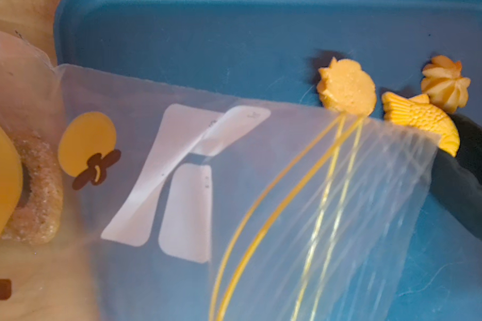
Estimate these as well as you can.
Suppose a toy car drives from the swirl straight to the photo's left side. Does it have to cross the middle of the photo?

Yes.

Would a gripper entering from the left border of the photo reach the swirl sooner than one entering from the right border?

No.

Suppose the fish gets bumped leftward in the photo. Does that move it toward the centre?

Yes.

